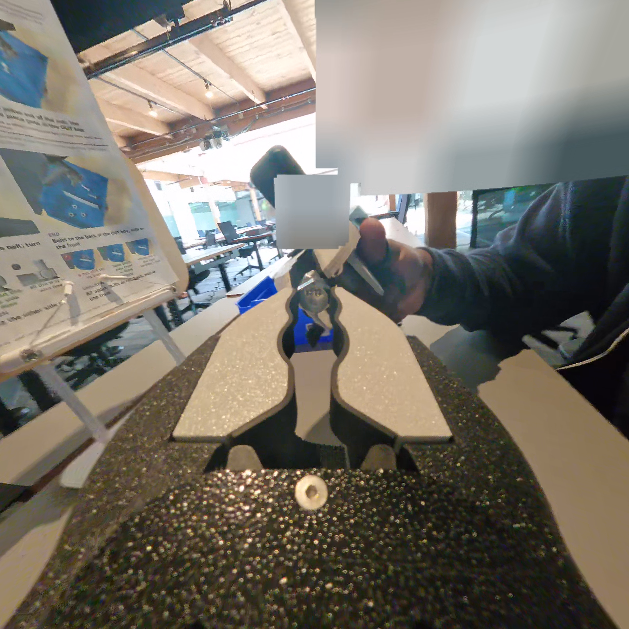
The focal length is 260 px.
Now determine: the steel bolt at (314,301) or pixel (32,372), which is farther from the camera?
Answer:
pixel (32,372)
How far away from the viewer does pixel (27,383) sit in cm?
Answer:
151.3
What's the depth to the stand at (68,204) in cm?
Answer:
31.2
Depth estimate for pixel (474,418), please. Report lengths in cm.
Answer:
6.7
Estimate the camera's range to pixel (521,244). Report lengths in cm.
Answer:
33.2
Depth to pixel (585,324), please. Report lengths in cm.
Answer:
149.7
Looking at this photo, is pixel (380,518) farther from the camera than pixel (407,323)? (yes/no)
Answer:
no
